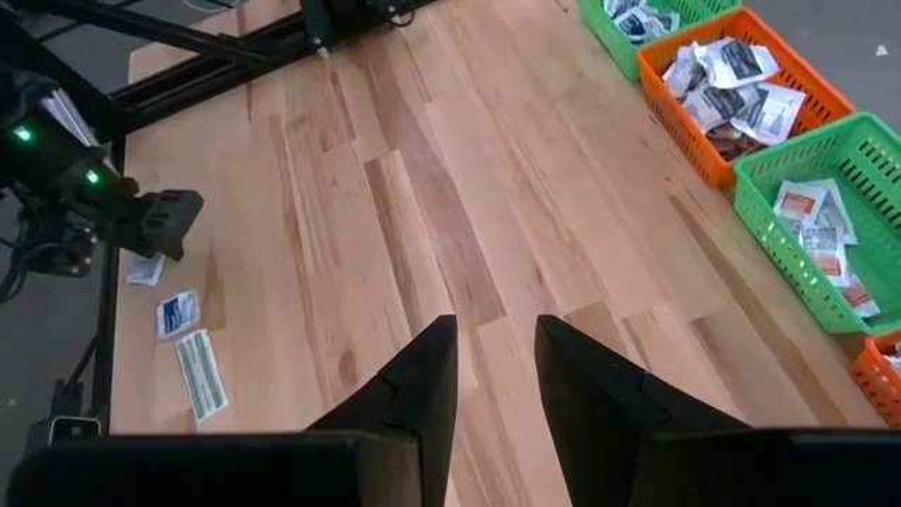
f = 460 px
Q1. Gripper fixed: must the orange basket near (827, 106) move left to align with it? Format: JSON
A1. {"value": true}

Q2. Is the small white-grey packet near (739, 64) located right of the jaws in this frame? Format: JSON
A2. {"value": true}

